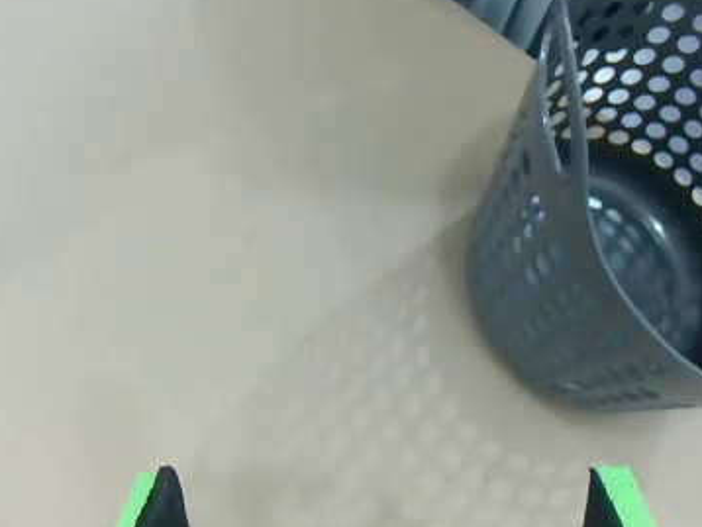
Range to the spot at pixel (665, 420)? 470 millimeters.
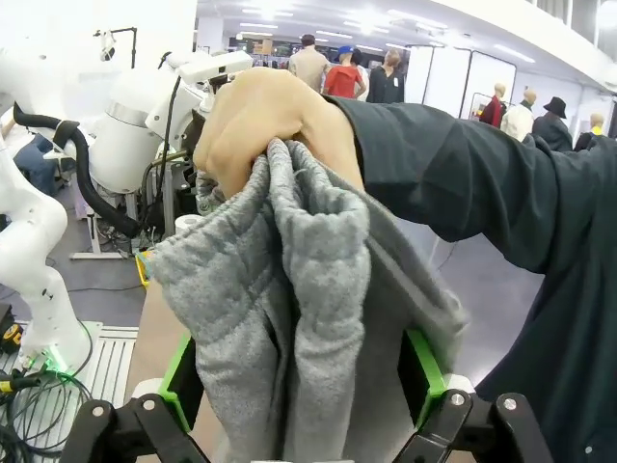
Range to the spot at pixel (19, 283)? 499 millimeters.
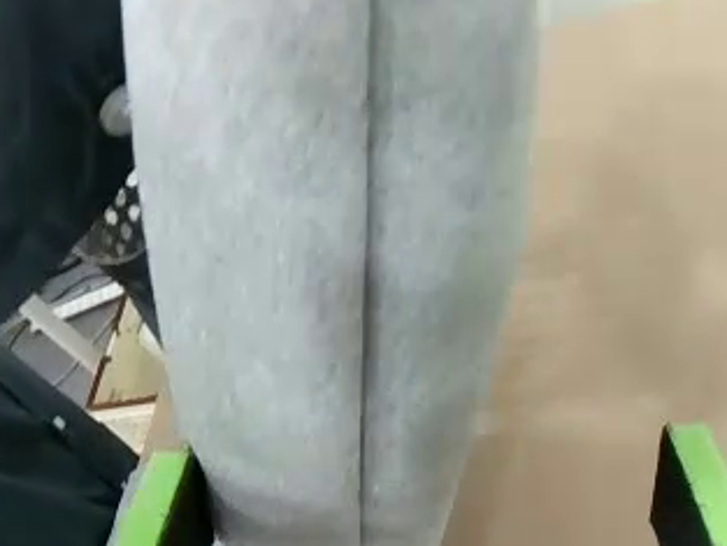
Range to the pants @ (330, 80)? 99 millimeters.
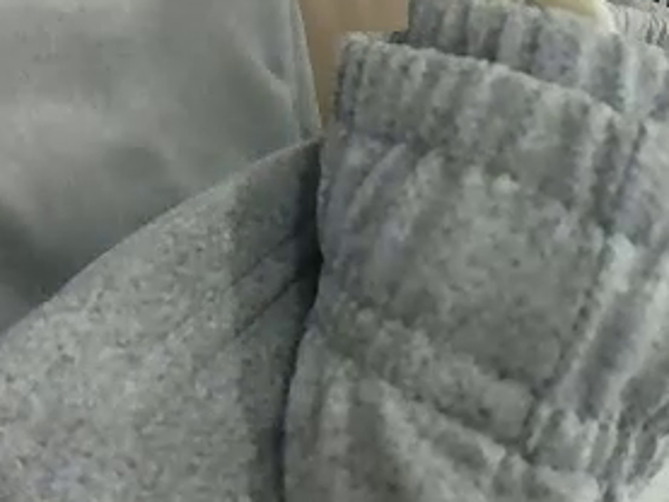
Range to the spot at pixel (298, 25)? 338 millimeters.
